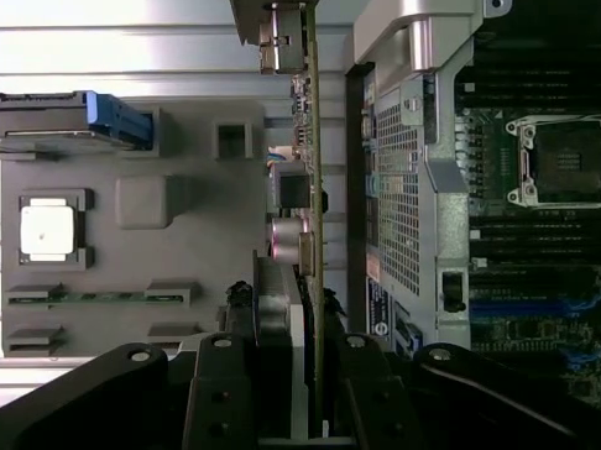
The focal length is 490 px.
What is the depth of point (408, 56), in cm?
26.9
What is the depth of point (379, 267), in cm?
35.1
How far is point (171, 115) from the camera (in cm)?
40.6
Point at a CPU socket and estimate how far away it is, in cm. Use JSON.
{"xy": [570, 153], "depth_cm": 39.0}
